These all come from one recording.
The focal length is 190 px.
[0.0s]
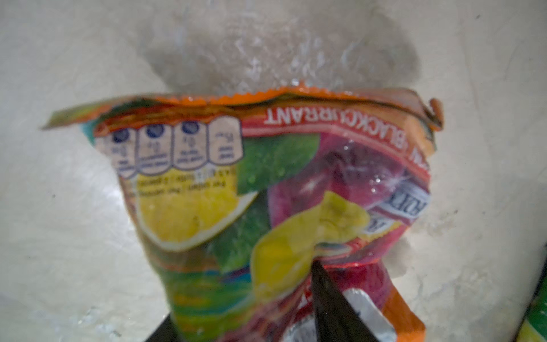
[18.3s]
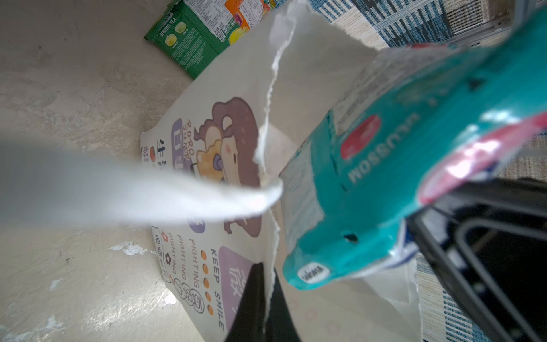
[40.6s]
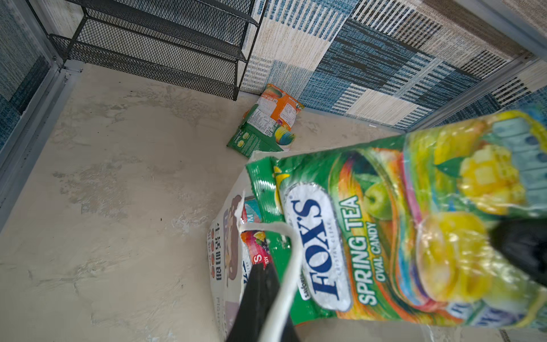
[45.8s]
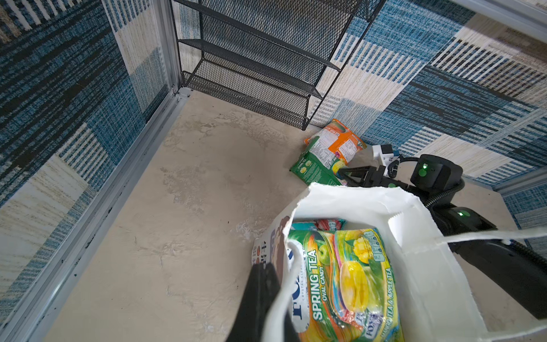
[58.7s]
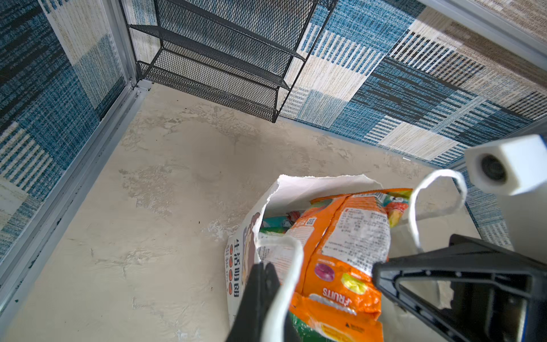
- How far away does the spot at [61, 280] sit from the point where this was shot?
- 29.8 cm
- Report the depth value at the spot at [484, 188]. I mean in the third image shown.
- 9.2 cm
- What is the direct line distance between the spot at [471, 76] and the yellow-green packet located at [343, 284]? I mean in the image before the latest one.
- 57.7 cm
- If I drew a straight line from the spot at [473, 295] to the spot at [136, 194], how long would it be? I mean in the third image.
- 44.0 cm
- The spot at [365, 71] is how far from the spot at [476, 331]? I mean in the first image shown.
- 25.1 cm
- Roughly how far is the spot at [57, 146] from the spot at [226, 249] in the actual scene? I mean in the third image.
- 39.0 cm
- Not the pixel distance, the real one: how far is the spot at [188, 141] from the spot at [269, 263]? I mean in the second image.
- 9.7 cm
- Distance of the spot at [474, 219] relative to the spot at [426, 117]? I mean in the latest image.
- 41.7 cm
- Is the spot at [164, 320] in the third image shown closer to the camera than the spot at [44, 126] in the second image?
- no
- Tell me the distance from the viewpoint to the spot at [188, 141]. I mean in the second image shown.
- 13.7 cm
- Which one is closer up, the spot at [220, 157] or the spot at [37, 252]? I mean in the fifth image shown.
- the spot at [37, 252]
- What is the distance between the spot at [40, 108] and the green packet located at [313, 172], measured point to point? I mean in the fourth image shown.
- 51.9 cm
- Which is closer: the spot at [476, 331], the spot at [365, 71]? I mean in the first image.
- the spot at [365, 71]
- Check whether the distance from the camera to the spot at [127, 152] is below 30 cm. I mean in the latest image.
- no
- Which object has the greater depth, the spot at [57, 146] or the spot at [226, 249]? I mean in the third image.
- the spot at [57, 146]
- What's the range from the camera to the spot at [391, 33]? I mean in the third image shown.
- 49.0 cm
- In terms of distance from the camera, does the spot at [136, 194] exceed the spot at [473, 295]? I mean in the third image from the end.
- yes
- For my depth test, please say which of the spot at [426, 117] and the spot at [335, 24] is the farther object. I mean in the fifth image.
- the spot at [426, 117]
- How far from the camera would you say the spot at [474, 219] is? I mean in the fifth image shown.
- 69.8 cm
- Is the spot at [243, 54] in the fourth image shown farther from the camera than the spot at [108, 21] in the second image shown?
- yes
